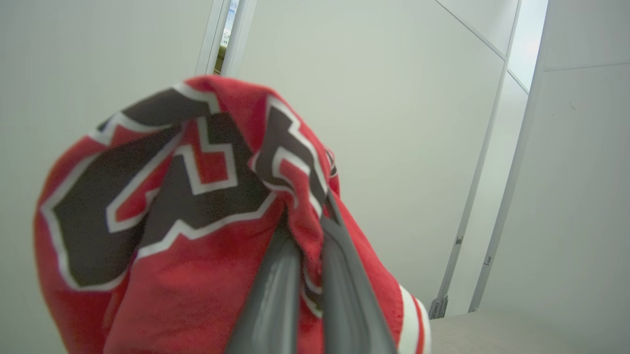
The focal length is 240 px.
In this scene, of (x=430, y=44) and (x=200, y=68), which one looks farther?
(x=430, y=44)

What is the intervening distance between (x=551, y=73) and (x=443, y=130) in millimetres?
392

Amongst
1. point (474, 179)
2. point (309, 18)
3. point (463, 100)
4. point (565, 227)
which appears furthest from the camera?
point (474, 179)

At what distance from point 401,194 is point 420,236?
23.5 cm

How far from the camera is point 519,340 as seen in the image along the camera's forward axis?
53.4cm

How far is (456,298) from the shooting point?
1124mm

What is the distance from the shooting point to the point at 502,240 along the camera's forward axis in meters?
0.83

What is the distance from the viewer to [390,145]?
0.78 meters

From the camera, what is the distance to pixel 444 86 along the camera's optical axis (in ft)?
2.72

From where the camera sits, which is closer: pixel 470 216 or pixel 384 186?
pixel 384 186

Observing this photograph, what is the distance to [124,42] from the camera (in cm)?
40.8

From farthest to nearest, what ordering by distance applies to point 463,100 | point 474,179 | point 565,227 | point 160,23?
point 474,179
point 463,100
point 565,227
point 160,23

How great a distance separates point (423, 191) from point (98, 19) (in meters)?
1.00

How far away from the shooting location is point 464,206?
106.9cm

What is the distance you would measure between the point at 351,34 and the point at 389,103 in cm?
23.1

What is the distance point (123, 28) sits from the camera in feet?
1.33

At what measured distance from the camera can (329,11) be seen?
579 millimetres

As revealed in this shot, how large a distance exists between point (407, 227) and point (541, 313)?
47.5 cm

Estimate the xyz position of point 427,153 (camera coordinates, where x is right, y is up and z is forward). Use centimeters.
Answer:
(42.2, 8.3, 87.9)

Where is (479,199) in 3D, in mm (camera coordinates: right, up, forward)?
(743, -108, 1059)

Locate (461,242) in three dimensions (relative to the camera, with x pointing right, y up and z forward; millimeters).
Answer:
(672, -300, 1073)

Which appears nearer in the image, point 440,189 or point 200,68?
point 200,68

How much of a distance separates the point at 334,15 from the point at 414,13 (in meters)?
0.29
